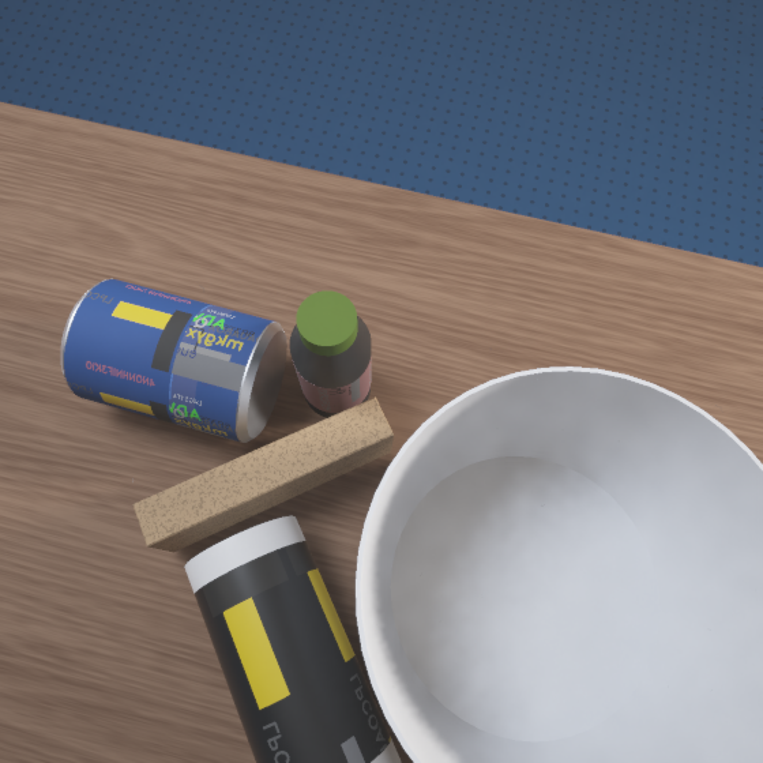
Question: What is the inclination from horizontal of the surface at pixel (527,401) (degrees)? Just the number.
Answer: 86

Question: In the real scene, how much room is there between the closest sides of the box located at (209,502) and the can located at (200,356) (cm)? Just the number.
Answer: 1.1

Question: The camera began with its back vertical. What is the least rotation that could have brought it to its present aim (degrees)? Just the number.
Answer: 71

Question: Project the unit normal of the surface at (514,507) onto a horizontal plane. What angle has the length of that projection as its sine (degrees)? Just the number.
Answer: 0

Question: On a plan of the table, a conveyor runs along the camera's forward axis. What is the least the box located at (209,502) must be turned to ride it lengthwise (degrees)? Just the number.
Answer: 61

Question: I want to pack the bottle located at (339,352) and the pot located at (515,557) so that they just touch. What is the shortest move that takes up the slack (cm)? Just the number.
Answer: 5.1

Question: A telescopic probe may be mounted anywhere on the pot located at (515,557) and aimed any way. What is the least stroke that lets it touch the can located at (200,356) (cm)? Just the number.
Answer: 8.7

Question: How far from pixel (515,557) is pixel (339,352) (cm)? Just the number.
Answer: 16.7

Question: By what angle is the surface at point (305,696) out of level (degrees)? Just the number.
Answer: 10

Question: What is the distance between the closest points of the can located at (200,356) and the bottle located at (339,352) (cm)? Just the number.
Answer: 1.2

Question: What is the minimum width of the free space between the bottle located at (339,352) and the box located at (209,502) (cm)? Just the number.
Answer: 0.8

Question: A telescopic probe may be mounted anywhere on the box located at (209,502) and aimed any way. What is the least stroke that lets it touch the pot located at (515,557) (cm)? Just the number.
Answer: 1.9

